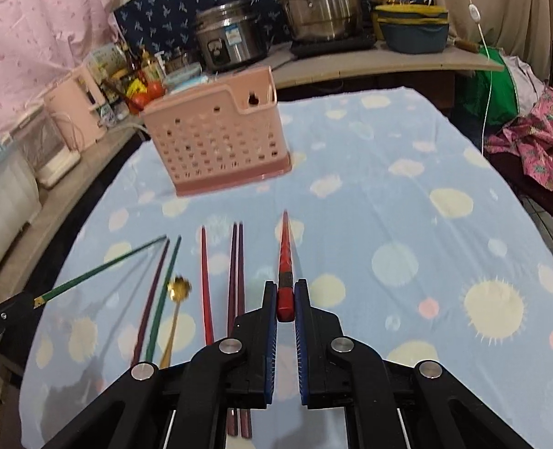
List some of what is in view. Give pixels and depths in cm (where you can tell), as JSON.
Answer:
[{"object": "red chopstick", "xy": [285, 265]}, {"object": "spotted blue tablecloth", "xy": [446, 279], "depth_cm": 22.5}, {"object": "perforated pink plastic utensil basket", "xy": [216, 146], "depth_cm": 37.1}]

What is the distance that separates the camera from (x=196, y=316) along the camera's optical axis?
0.27 meters

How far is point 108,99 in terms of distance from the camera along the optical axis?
94.4cm

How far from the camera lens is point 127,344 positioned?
26.2 centimetres

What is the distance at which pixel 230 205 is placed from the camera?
0.38 metres

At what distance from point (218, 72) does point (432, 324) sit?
3.440 ft

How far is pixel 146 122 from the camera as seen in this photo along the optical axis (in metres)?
0.35

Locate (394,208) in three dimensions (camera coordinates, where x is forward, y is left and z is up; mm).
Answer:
(299, -132, 17)

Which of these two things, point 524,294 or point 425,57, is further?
point 425,57

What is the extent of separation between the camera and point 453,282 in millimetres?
220

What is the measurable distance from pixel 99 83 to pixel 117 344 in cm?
112.4

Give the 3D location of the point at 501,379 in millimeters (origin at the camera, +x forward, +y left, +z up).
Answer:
(146, -176, -124)

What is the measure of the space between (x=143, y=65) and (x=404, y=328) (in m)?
1.32

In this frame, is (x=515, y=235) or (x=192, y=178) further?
(x=192, y=178)

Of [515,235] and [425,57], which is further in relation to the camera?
[425,57]

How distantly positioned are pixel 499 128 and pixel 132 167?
1094 millimetres

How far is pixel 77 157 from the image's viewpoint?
0.64 meters

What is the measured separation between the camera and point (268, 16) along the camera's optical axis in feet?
3.32
